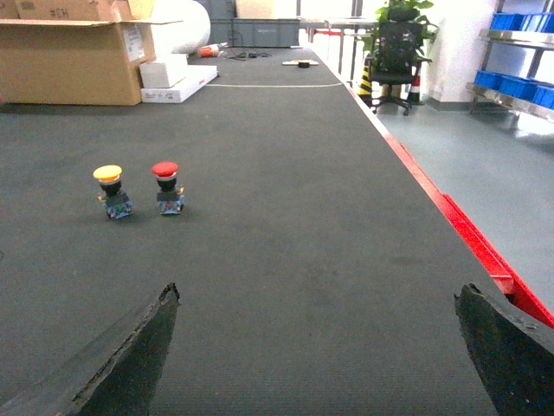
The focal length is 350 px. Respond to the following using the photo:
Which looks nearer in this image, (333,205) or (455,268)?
(455,268)

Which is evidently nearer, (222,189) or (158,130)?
(222,189)

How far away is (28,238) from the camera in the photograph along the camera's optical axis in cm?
49.8

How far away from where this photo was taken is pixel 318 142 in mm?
877

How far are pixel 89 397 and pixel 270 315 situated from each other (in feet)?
1.07

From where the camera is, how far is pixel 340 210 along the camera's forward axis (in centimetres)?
58.1

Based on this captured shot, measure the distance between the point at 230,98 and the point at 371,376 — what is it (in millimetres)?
1144

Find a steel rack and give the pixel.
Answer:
(511, 39)

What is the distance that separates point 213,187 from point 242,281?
26.8 cm

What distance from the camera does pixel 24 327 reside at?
1.193 ft

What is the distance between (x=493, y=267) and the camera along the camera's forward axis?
1.514 feet

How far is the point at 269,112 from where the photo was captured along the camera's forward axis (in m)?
1.10

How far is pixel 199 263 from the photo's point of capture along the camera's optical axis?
1.488 feet

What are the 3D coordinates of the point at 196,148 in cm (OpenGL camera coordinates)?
(-20.6, 16.1, -83.1)

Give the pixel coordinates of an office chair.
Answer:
(395, 52)

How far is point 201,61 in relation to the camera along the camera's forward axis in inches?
83.09

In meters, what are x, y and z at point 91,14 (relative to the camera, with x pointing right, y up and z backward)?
(-0.575, 0.608, -1.042)

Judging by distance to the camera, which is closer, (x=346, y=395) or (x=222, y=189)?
(x=346, y=395)

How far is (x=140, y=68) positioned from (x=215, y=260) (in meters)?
0.96
